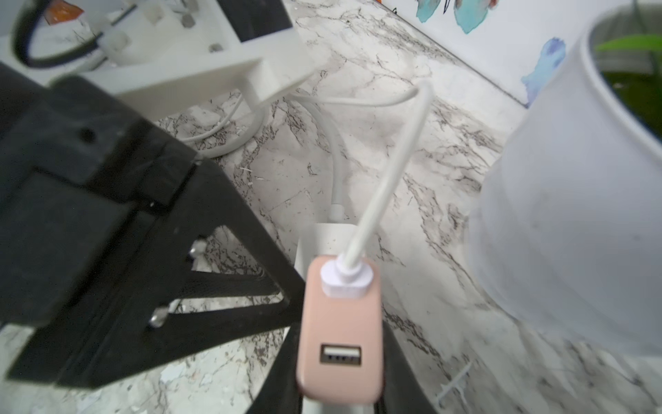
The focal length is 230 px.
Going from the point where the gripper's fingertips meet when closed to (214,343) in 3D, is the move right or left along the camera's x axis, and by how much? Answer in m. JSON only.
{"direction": "left", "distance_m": 0.045}

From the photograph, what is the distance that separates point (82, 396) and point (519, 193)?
0.769 ft

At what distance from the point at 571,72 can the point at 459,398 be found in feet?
0.49

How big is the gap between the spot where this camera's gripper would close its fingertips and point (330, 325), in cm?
2.8

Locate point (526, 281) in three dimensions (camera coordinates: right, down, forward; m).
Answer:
(0.087, 0.032, 0.104)

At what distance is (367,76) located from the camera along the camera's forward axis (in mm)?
261

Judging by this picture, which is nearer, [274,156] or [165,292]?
[165,292]

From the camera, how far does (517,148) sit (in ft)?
0.34

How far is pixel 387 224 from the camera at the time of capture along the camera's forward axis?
174 mm

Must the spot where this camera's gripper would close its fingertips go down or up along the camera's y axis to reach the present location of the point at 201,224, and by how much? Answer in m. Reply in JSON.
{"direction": "up", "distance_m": 0.045}

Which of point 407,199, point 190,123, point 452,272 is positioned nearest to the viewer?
point 452,272

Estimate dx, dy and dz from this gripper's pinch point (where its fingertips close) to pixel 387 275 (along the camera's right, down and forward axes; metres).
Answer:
(0.036, -0.007, 0.061)

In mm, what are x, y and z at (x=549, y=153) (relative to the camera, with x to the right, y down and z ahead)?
(78, -17, 83)

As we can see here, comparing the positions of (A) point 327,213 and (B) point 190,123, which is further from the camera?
(B) point 190,123

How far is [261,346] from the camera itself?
0.14 m

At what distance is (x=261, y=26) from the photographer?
0.10m

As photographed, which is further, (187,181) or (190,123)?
(190,123)

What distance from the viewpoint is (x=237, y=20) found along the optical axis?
9.5 cm

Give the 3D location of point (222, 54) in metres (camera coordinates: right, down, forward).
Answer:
(-0.043, -0.055, 0.091)

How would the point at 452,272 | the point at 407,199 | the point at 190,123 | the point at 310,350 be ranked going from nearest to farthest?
the point at 310,350 < the point at 452,272 < the point at 407,199 < the point at 190,123

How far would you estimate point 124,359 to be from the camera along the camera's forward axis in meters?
0.07

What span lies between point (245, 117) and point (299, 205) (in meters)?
0.11

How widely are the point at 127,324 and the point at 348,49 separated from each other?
315 mm

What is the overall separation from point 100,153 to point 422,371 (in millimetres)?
164

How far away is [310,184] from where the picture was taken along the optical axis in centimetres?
18.9

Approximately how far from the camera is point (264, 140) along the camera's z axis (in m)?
0.21

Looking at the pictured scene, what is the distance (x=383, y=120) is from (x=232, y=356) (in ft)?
0.70
